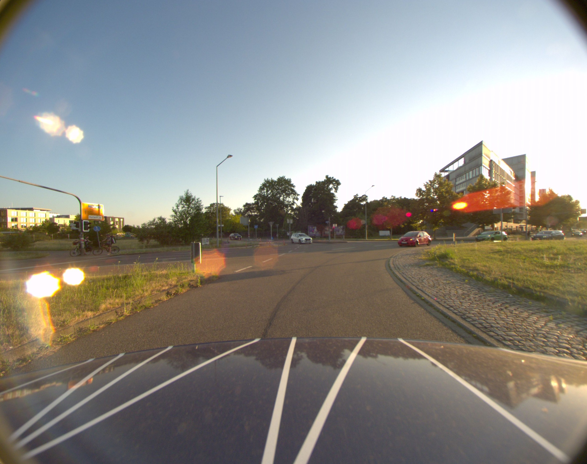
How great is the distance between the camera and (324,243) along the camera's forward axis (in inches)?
1187

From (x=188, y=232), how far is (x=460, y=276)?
29.8 meters

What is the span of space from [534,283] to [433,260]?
463cm

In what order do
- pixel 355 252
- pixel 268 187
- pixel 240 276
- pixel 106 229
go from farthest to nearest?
1. pixel 268 187
2. pixel 106 229
3. pixel 355 252
4. pixel 240 276

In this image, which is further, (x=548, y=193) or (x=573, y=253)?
(x=548, y=193)

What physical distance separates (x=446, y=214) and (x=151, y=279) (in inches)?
1835

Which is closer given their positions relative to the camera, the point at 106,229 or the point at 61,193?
the point at 61,193

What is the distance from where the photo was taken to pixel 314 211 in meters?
54.9

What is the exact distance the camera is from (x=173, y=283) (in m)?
6.19

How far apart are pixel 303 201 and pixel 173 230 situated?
116ft

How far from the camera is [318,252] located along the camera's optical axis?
1662 centimetres

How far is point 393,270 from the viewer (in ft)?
27.1

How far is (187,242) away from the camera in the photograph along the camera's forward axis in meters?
29.4

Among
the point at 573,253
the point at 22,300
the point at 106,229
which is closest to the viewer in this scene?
the point at 22,300

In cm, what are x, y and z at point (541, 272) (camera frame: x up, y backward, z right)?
(-116, -625, 748)

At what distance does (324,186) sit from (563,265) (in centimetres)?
4558

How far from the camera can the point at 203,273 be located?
7725mm

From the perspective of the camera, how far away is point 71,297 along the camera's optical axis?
501 cm

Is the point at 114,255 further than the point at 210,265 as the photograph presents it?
Yes

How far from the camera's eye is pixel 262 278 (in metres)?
7.57

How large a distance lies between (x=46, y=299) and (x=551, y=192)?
3268 inches

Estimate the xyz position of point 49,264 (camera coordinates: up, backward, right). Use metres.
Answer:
(-1.99, -13.41, -15.97)

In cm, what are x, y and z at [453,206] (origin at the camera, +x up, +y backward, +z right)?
(494, -3667, 2818)
